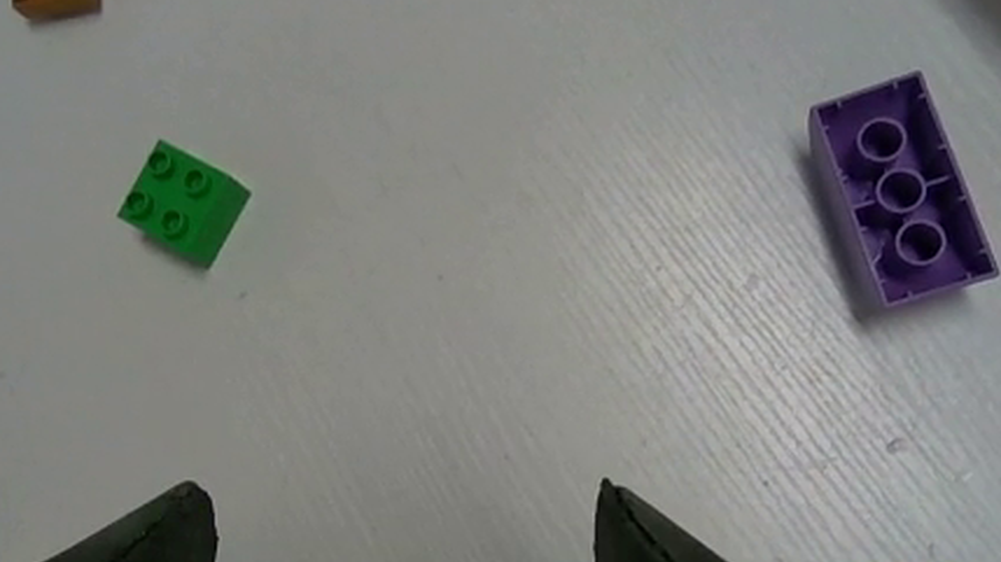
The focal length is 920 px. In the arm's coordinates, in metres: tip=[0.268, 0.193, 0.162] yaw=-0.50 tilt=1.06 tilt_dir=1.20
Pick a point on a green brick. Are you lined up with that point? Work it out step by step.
Green brick: pixel (185, 204)
Going straight down, the gripper lands at: (523, 531)
Offset right in the image ≈ -0.115 m
Offset up in the image ≈ 0.112 m
Image right, in the arm's axes = (cos(yaw), sin(yaw)) = (cos(-0.50), sin(-0.50)) = (0.878, -0.479)
Image up, in the arm's axes = (-sin(yaw), cos(yaw)) = (0.479, 0.878)
Move = offset right * image right + offset up * image up = -0.115 * (0.878, -0.479) + 0.112 * (0.479, 0.878) = (-0.047, 0.153) m
New position = tip + move = (0.268, 0.193) + (-0.047, 0.153) = (0.221, 0.346) m
Length of the move = sqrt((-0.047)^2 + 0.153^2) = 0.160 m
Lined up (within 0.02 m)? 0.160 >= 0.02, so no
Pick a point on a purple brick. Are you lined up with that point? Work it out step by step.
Purple brick: pixel (894, 192)
Going straight down, the gripper lands at: (523, 531)
Offset right in the image ≈ 0.113 m
Offset up in the image ≈ 0.098 m
Image right, in the arm's axes = (cos(yaw), sin(yaw)) = (cos(-0.50), sin(-0.50)) = (0.878, -0.479)
Image up, in the arm's axes = (-sin(yaw), cos(yaw)) = (0.479, 0.878)
Move = offset right * image right + offset up * image up = 0.113 * (0.878, -0.479) + 0.098 * (0.479, 0.878) = (0.146, 0.032) m
New position = tip + move = (0.268, 0.193) + (0.146, 0.032) = (0.414, 0.225) m
Length of the move = sqrt(0.146^2 + 0.032^2) = 0.149 m
Lined up (within 0.02 m)? 0.149 >= 0.02, so no
